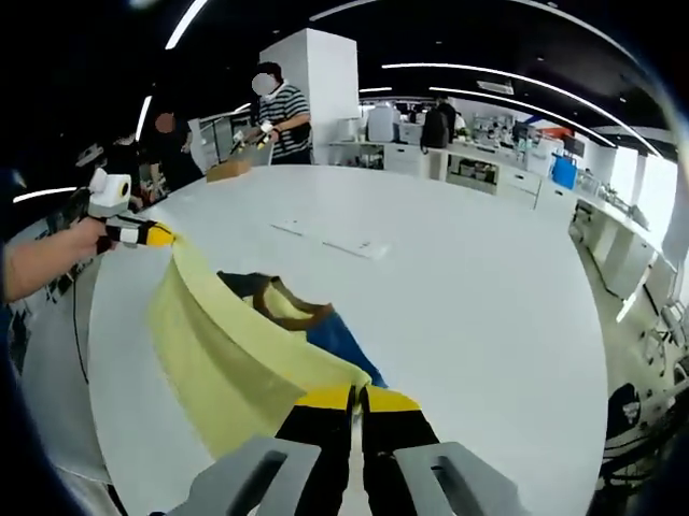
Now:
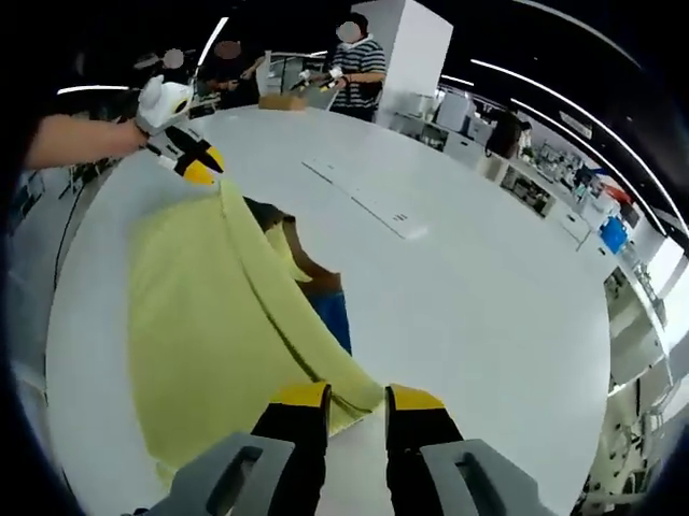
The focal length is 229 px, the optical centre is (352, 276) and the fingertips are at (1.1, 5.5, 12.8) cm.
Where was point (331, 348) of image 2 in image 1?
[334, 364]
